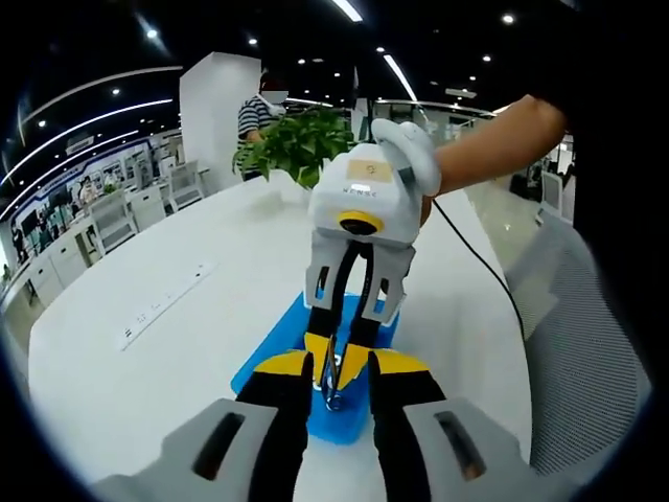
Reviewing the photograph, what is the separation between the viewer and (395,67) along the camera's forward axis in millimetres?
3245

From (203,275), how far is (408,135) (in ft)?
1.438

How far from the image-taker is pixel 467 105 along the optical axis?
13.779 feet

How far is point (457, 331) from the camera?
0.863 feet

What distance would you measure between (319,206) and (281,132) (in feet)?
2.000

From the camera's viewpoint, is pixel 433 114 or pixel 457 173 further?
pixel 433 114

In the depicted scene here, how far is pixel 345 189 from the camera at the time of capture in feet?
0.380

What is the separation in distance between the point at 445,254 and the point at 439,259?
0.098ft

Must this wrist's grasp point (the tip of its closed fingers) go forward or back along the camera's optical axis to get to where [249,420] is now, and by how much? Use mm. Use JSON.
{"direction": "back", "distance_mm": 65}

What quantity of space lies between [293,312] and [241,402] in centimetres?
19.0

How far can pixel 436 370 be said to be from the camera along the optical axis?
0.216 metres

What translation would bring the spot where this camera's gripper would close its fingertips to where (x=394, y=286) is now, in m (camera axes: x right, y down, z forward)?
(0.039, -0.033, 0.050)

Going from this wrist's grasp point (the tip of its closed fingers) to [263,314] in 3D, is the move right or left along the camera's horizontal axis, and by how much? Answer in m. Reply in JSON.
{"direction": "left", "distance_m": 0.116}

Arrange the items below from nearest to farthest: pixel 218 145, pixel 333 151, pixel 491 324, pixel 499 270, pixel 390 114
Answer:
pixel 491 324, pixel 499 270, pixel 333 151, pixel 218 145, pixel 390 114

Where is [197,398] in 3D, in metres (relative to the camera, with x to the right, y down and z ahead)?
(-0.168, 0.172, 0.177)

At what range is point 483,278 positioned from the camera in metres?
0.355

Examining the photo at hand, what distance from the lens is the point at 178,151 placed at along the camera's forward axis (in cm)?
381.7

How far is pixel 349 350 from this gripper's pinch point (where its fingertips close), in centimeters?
4.8

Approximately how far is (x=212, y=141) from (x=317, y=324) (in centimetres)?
314.9

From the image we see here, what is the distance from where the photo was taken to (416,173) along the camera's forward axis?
4.68 inches

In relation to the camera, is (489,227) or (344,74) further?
(344,74)

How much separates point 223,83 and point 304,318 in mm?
3436

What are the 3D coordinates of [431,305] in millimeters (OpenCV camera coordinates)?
(140, 81, 311)

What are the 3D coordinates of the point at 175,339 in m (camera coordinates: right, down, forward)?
(-0.250, 0.132, 0.249)

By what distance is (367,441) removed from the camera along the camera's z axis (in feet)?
0.500

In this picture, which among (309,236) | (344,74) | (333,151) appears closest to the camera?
(309,236)

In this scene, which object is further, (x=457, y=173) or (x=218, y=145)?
(x=218, y=145)
